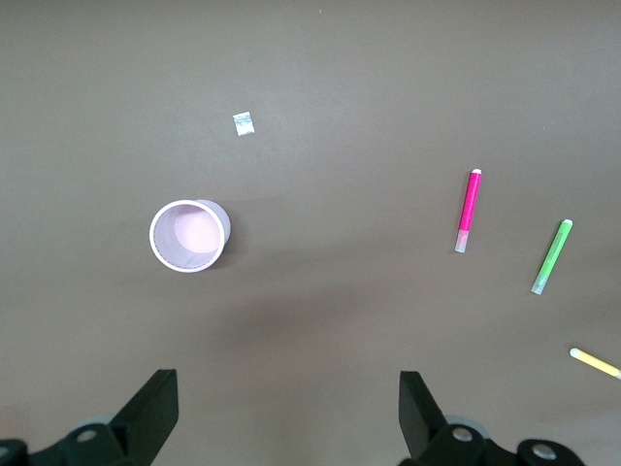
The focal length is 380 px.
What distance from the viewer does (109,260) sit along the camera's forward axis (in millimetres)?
541

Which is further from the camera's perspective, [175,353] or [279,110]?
[175,353]

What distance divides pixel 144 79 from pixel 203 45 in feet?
0.30

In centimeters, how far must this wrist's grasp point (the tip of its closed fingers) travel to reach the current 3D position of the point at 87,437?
8.1

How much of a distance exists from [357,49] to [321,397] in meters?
0.54

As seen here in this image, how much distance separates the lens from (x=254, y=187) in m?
0.54

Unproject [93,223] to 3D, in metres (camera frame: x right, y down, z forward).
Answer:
(-0.311, -0.019, 0.529)

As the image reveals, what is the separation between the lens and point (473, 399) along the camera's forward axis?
65.2 centimetres

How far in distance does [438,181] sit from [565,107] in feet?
0.74

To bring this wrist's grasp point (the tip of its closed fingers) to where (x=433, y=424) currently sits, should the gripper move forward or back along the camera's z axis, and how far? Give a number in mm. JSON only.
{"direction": "back", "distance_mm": 51}

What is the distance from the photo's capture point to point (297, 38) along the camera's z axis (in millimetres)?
512

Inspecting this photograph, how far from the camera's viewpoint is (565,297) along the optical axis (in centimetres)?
63.4

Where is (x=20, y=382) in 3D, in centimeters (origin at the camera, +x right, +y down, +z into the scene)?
(-43.9, 21.8, 55.9)

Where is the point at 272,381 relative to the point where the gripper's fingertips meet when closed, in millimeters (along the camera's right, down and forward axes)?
(-56, 169, 440)

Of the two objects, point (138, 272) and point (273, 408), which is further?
point (273, 408)

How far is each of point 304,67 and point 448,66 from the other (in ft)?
0.69

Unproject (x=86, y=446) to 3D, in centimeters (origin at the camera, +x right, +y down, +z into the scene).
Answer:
(-6.0, 5.6, 9.9)

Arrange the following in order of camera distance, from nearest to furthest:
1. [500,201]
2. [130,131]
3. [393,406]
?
[130,131] < [500,201] < [393,406]

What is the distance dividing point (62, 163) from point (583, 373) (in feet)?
2.98

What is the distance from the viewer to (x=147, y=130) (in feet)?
1.68

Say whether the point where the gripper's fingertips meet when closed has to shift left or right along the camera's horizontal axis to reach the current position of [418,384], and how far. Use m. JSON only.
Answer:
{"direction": "right", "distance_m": 0.048}

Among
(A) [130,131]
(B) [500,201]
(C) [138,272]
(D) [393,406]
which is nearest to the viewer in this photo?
(A) [130,131]

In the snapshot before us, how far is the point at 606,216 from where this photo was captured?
2.014 feet

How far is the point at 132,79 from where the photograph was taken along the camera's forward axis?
49.9cm

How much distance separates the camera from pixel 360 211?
568 mm

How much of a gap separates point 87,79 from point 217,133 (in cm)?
18.0

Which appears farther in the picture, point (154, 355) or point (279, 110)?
point (154, 355)
